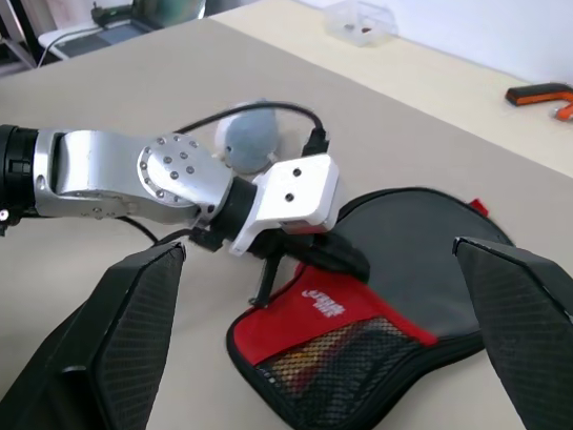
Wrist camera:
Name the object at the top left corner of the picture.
It is a laptop, only partly in view.
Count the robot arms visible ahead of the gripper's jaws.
One robot arm.
Need to know the nearer one: the surface at x=260, y=38 or the surface at x=298, y=230. Reply in plain English.
Of the surface at x=260, y=38 and the surface at x=298, y=230, the one in front from the camera's view is the surface at x=298, y=230.
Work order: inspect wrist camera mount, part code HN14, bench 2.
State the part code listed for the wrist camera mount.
HN14
distance the spot at pixel x=313, y=363 and the surface at x=306, y=228
A rough figure will do. Reply in plain English.
Between the spot at pixel x=313, y=363 and the surface at x=306, y=228, the distance is 0.10 meters.
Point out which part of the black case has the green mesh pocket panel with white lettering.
The panel with white lettering is red, not green.
